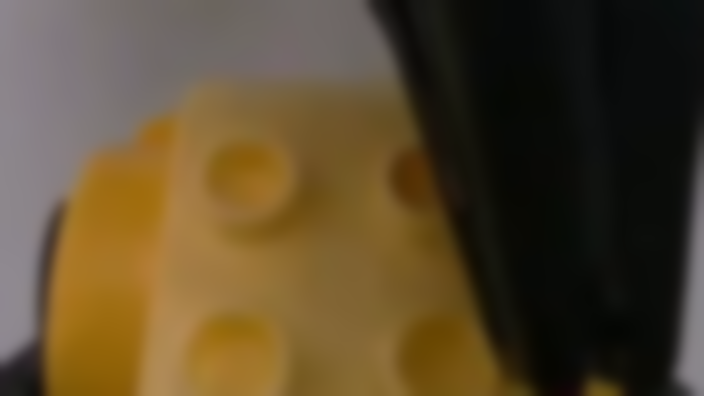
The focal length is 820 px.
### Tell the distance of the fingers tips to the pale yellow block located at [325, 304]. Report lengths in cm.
approximately 3.2 cm

